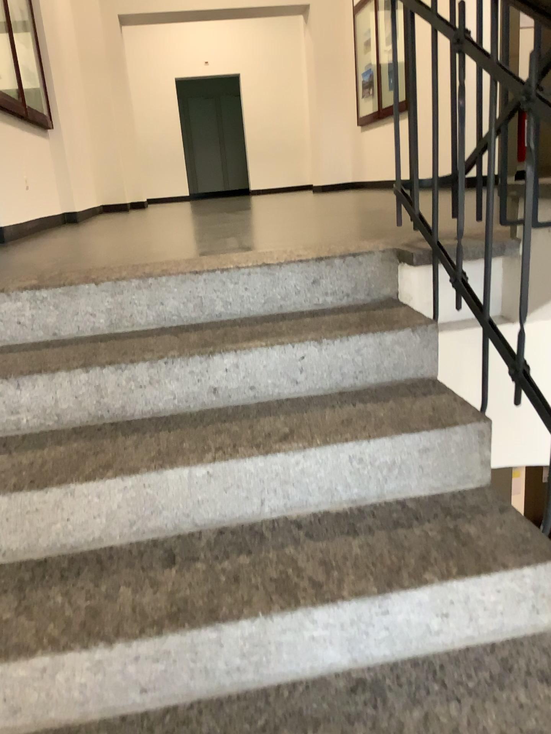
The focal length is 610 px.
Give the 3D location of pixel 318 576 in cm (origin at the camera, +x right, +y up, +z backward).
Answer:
(8, -41, -114)

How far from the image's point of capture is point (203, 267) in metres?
1.83

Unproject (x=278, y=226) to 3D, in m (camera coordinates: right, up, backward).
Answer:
(0.02, 0.68, -3.10)

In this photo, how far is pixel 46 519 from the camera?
4.22 feet

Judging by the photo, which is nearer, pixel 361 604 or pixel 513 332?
pixel 361 604

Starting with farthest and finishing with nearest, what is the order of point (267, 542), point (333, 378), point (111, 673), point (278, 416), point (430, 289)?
point (430, 289), point (333, 378), point (278, 416), point (267, 542), point (111, 673)

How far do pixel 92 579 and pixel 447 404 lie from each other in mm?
875

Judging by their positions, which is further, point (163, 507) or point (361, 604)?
point (163, 507)

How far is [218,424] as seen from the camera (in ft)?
4.89

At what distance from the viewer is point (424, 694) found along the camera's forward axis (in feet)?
3.48

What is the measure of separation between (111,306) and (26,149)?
2.91 metres

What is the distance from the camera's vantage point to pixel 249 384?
159cm

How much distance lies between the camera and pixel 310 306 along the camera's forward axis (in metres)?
1.84

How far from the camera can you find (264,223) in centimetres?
306

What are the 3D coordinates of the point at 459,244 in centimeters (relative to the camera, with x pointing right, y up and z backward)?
(49, 30, -160)

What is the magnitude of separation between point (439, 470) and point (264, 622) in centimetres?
55

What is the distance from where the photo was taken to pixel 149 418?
156 cm

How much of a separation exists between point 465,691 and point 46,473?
0.92 metres

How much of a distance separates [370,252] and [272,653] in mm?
1227

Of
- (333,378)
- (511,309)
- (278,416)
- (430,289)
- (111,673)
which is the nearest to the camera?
(111,673)

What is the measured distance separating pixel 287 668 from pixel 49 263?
162 centimetres

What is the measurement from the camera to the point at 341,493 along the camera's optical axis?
4.48 feet

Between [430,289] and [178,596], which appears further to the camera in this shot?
[430,289]
